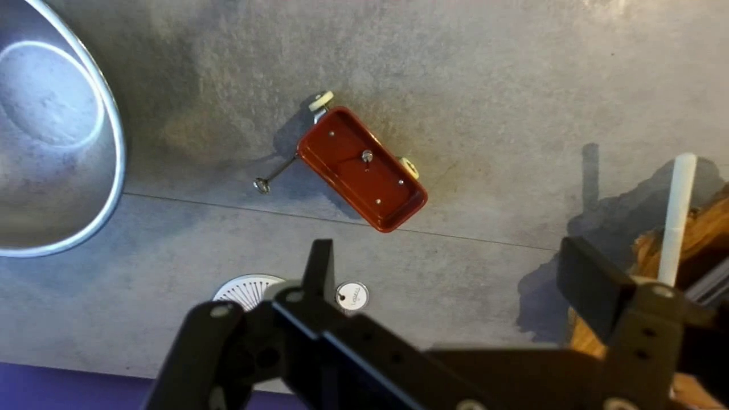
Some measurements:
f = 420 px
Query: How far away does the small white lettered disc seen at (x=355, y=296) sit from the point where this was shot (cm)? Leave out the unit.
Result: 40
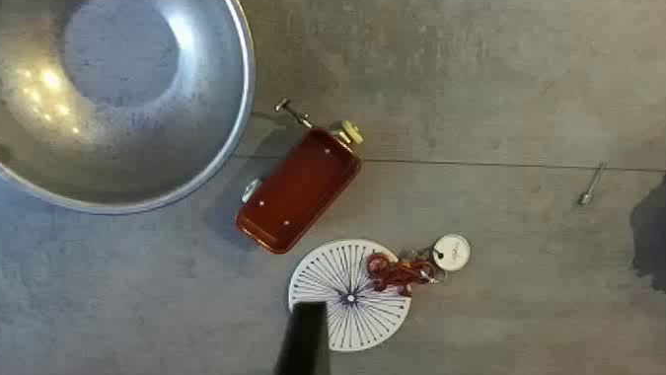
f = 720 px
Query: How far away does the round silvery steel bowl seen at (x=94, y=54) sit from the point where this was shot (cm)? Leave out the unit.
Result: 55
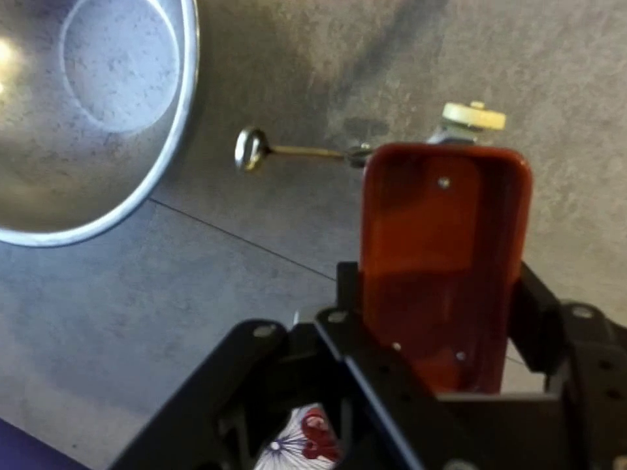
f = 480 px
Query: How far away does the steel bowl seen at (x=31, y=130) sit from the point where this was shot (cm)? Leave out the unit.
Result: 31
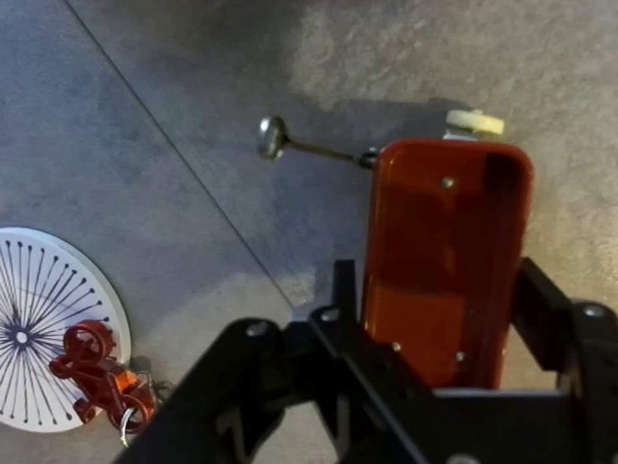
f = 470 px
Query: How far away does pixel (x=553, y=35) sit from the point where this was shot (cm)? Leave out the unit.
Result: 17
